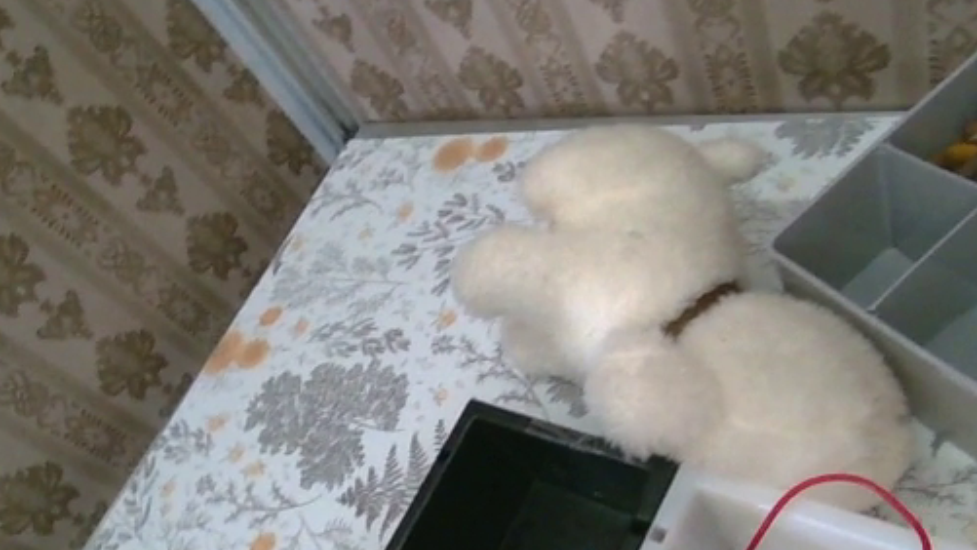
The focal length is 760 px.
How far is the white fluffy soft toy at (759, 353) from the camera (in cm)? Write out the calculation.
True size ≈ 23.0 cm
Endpoints: (525, 170), (905, 467)
Apparent size = √((905 − 525)² + (467 − 170)²) = 482 px
Depth = focal length × true size ÷ apparent size = 760 × 23.0 ÷ 482 = 36.3 cm
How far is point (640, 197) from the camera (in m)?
0.38
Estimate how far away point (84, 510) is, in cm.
68.9
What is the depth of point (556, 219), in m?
0.40
